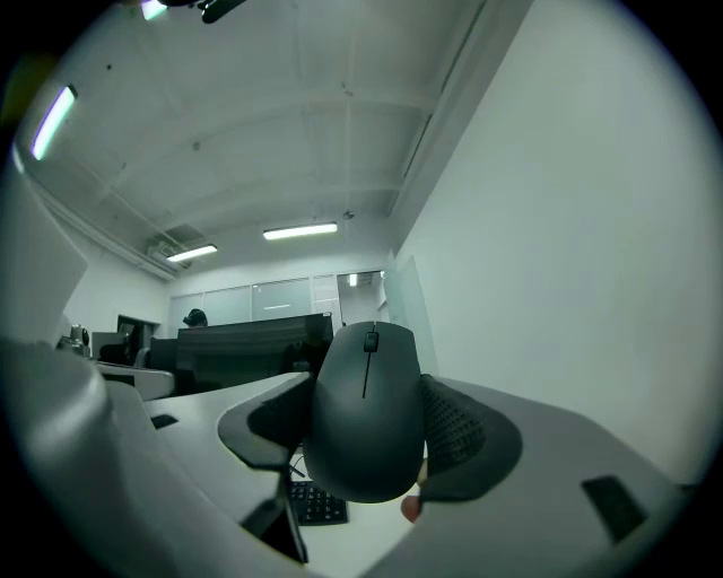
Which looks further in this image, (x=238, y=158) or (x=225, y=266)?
(x=225, y=266)

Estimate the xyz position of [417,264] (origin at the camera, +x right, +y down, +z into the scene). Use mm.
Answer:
(852, -407, 2617)

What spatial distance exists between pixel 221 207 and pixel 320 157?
2167 millimetres

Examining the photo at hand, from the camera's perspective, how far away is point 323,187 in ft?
9.497

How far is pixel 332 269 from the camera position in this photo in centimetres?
373.0

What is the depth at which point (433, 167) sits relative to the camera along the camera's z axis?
2165 mm

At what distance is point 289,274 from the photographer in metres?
3.593

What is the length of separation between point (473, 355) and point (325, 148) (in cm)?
355.8

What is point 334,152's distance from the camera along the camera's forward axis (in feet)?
7.926

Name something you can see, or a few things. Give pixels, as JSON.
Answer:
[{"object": "black mouse", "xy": [364, 419]}]

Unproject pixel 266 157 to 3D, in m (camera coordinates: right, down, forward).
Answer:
(-1.627, -2.222, 2.192)

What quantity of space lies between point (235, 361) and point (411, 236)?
9.100 ft

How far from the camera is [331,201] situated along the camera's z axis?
3.523 m

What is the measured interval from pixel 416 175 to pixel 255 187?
3.064 m

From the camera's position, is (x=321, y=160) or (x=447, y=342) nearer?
(x=447, y=342)

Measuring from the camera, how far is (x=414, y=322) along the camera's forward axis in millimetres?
2685

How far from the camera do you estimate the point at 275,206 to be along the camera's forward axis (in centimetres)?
328.5
